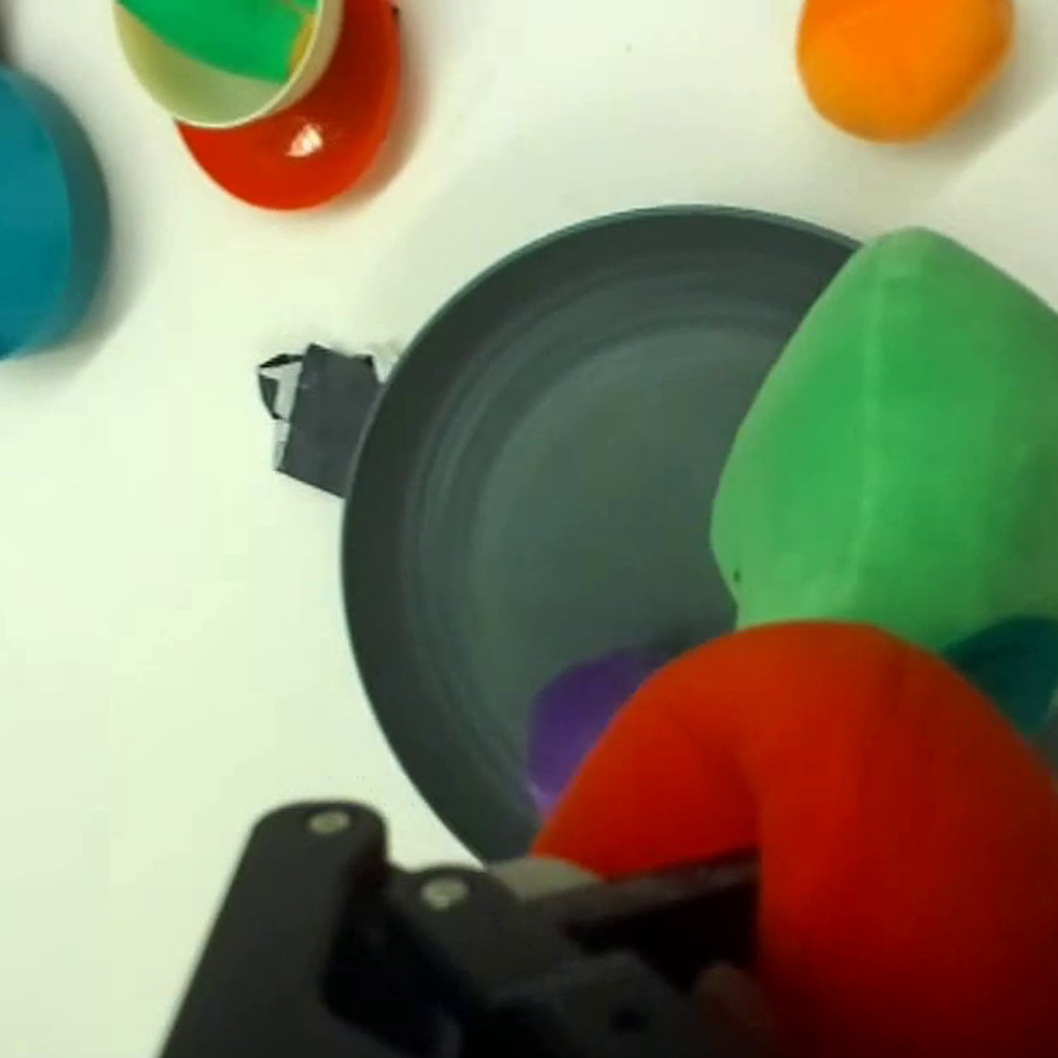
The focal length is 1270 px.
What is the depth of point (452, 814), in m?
0.461
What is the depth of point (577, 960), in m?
0.104
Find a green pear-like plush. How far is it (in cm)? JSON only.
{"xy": [930, 508], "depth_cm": 17.4}
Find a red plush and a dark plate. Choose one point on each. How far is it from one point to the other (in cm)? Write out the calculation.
Red plush: pixel (807, 747), depth ~ 13.4 cm
Dark plate: pixel (568, 392), depth ~ 42.9 cm
Gap in the image plane ~ 9.7 cm
Depth gap = 42.9 - 13.4 = 29.5 cm
Straight-line distance = sqrt(gap in the image plane**2 + depth gap**2) = sqrt(9.7**2 + 29.5**2) = 31.1 cm
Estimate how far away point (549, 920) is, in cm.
11.4
